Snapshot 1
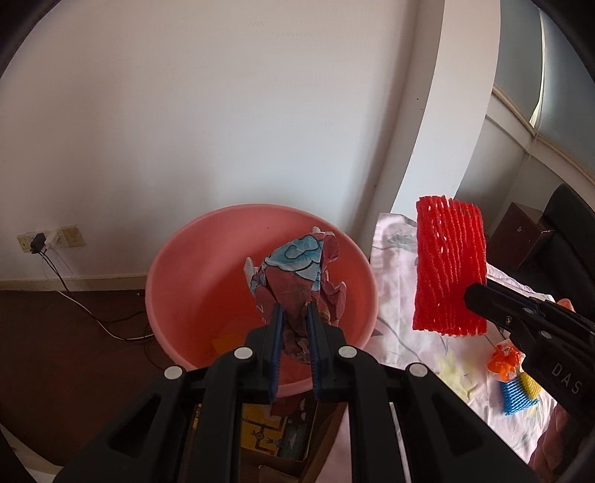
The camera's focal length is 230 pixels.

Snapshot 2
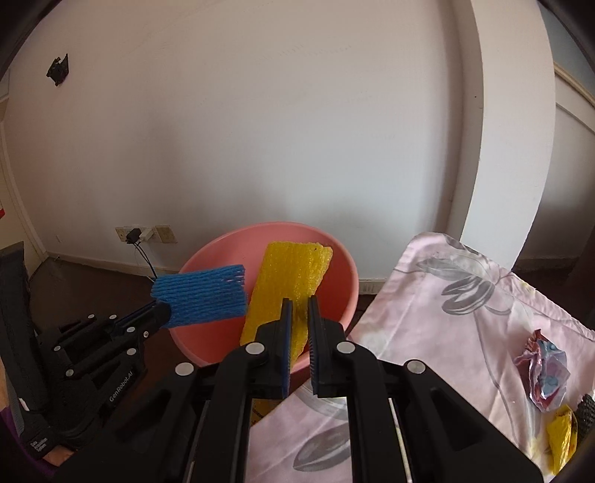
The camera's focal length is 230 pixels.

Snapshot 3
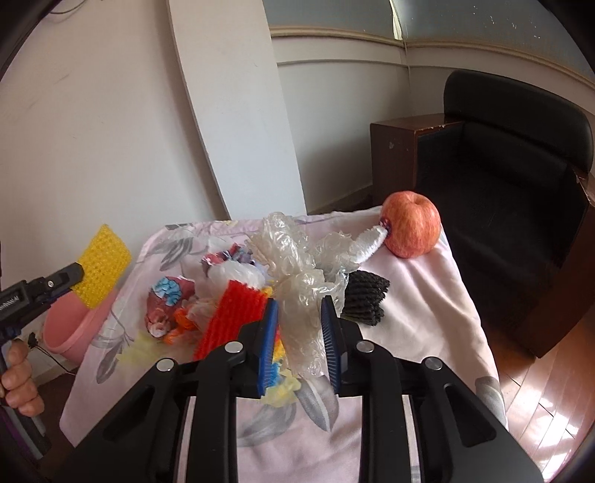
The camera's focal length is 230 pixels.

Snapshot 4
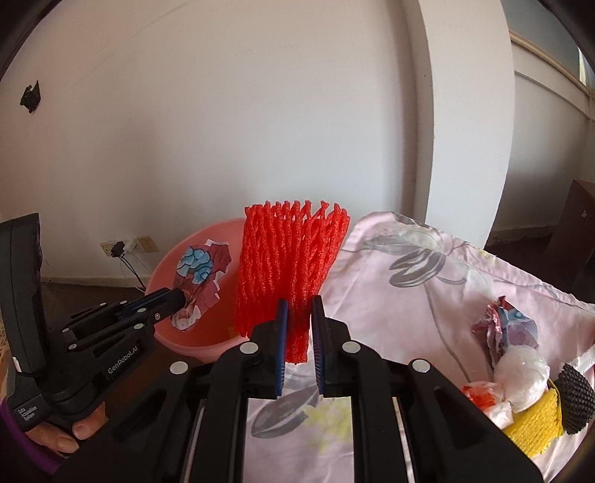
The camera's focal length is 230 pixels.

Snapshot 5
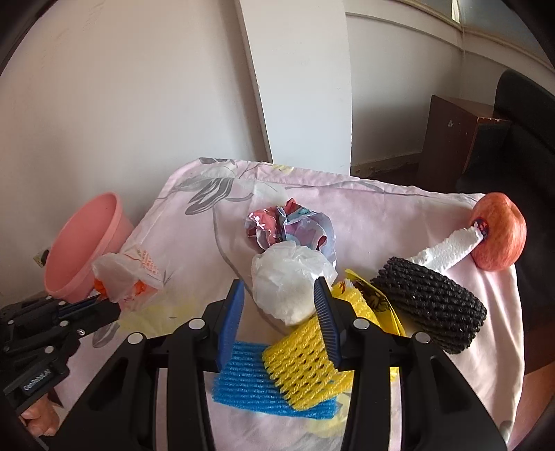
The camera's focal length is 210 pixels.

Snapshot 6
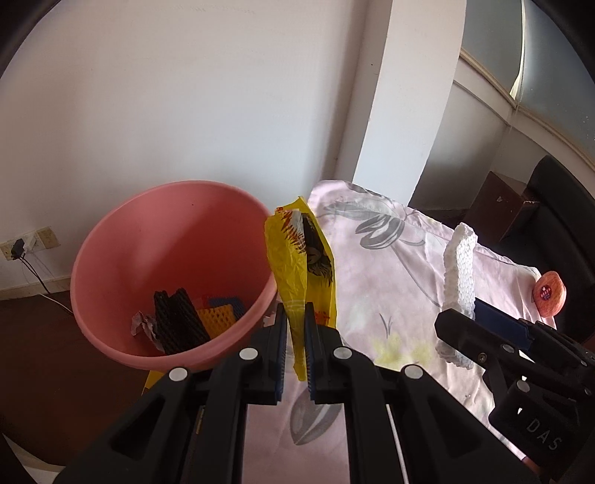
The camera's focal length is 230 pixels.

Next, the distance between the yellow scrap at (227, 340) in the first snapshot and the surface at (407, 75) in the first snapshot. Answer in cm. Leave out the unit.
76.1
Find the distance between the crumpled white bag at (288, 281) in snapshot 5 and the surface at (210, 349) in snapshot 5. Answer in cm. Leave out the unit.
7.2
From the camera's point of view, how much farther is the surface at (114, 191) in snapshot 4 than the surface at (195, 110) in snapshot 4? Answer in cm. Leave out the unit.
16.6
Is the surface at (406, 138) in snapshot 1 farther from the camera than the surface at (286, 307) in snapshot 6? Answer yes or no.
yes
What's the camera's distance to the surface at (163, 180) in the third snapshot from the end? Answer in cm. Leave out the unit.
64.8
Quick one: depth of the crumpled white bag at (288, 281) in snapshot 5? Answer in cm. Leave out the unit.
13.2
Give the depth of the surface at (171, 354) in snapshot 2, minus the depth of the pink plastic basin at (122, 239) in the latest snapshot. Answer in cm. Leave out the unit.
50.2
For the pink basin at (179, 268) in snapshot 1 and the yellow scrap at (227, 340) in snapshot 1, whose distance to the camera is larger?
yellow scrap
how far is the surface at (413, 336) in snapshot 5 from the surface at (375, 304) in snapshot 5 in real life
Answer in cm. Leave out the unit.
8.1
